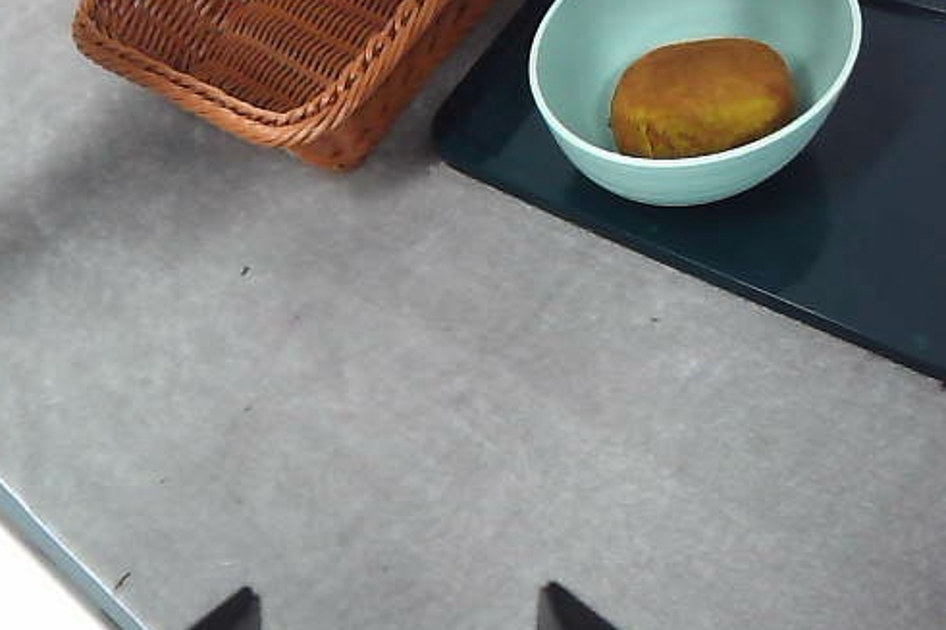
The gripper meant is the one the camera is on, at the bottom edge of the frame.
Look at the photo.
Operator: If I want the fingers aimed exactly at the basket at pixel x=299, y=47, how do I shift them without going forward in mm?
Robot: Go 52 mm to the left and 83 mm up.
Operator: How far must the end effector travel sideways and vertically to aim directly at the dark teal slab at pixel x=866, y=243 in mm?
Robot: Just 181 mm to the right and 9 mm up.
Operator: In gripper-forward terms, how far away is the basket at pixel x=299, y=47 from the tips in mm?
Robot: Around 410 mm to go.
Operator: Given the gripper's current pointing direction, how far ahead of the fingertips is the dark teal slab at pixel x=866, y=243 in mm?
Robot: About 232 mm, forward only.
